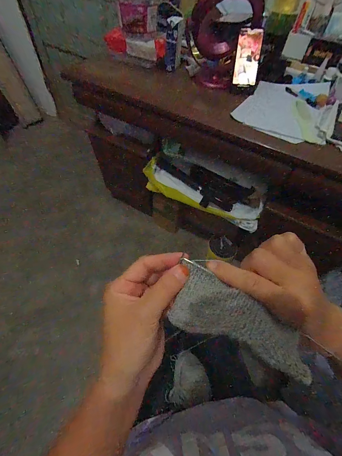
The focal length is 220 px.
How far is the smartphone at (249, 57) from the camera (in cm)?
65.3
